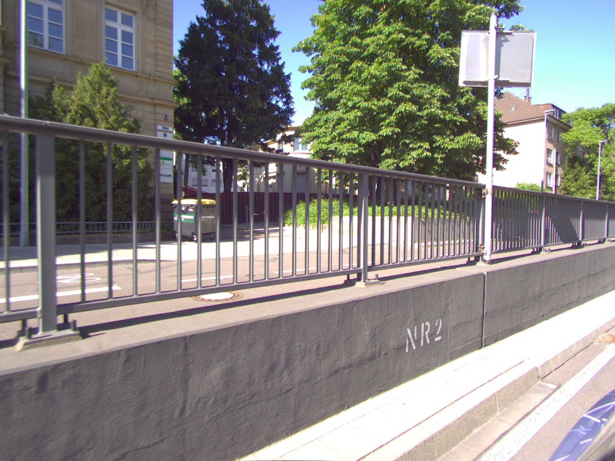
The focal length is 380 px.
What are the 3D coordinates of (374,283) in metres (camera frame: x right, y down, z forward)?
(1.14, 0.87, 6.57)

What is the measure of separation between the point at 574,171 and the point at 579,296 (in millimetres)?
52808

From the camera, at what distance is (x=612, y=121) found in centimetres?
4562

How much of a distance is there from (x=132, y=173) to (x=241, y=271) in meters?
6.36

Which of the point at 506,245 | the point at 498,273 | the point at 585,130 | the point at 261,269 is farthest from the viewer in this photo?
the point at 585,130

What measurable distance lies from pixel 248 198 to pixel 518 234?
18.8m

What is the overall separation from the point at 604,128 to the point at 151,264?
56.0 m

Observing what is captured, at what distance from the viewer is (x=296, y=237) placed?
297 cm

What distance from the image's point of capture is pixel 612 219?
10.0m

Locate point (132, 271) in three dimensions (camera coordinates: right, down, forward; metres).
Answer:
(-3.26, 0.74, 6.94)

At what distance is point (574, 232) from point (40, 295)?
9.33 metres

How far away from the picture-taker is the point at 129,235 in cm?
1106

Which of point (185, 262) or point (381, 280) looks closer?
point (381, 280)

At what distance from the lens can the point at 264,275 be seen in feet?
23.1

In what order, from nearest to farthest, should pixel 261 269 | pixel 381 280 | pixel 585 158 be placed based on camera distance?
pixel 381 280, pixel 261 269, pixel 585 158

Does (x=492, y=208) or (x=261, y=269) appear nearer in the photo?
(x=492, y=208)

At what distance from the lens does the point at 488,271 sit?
4353 mm

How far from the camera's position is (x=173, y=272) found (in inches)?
271

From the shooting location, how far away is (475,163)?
18.4 m

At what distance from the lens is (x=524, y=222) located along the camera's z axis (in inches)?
237

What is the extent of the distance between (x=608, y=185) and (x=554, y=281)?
52.5 metres

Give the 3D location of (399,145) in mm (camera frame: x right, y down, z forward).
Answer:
(3618, -3234, 15261)

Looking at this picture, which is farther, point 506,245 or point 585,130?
point 585,130
